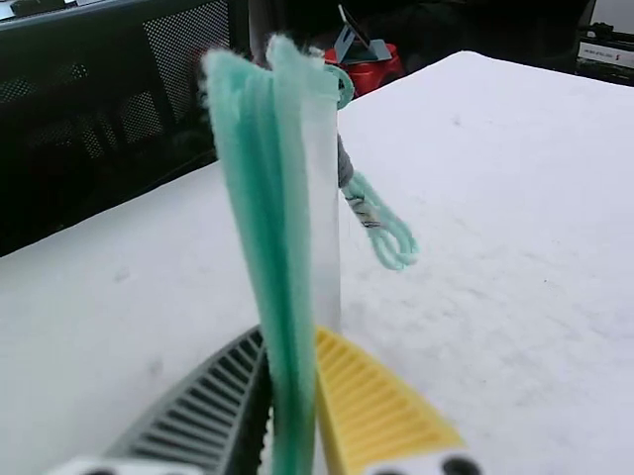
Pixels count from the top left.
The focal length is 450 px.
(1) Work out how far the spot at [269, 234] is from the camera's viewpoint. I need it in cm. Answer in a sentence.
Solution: That's 11.5 cm.
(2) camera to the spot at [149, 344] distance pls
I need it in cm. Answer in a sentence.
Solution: The spot at [149, 344] sits about 33.7 cm away.
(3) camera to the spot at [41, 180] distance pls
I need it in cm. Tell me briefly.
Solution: 56.2 cm, roughly.
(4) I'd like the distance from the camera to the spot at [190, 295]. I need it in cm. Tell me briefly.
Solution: 37.2 cm from the camera.
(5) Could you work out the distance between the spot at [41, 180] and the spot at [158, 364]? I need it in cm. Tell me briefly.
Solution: Somewhere around 37.1 cm.
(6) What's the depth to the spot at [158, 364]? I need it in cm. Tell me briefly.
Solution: Approximately 32.3 cm.
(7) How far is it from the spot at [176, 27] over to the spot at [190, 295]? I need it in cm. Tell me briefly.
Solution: Somewhere around 33.6 cm.
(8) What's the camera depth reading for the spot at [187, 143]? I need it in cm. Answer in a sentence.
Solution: Its depth is about 66.6 cm.
